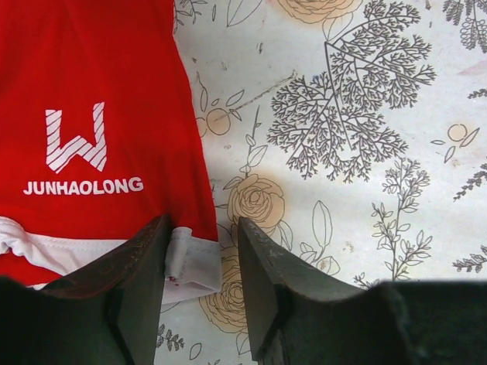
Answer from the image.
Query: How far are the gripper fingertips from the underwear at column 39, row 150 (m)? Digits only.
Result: 0.08
